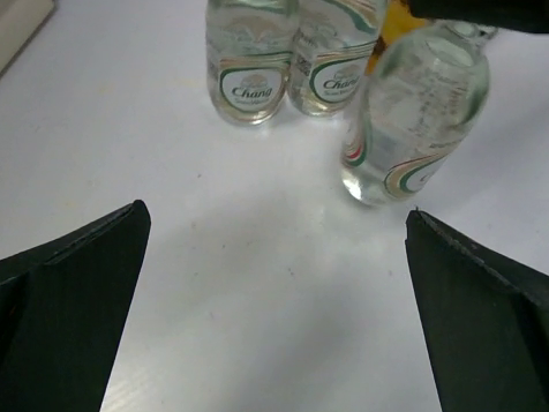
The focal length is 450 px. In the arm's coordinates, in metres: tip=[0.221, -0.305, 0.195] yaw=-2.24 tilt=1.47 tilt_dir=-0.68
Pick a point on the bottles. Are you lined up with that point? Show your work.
Bottles: pixel (252, 29)
Going straight down, the gripper lands at: (241, 340)
Error right in the picture ≈ -0.014 m (measured in the arm's xy plane; from this camera angle, the point appears right of the landing spot)
Error up in the picture ≈ 0.165 m
Picture right, in the arm's axes = (cos(yaw), sin(yaw)) = (cos(-2.24), sin(-2.24)) = (-0.620, -0.784)
Picture up, in the arm's axes = (-sin(yaw), cos(yaw)) = (0.784, -0.620)
Move = error right × picture right + error up × picture up = -0.014 × (-0.620, -0.784) + 0.165 × (0.784, -0.620) = (0.138, -0.091) m
Target = tip + move = (0.221, -0.305) + (0.138, -0.091) = (0.359, -0.396) m
Distance to move = √(0.138² + (-0.091)²) = 0.165 m
Lined up (within 0.02 m)? 0.165 ≥ 0.02, so no
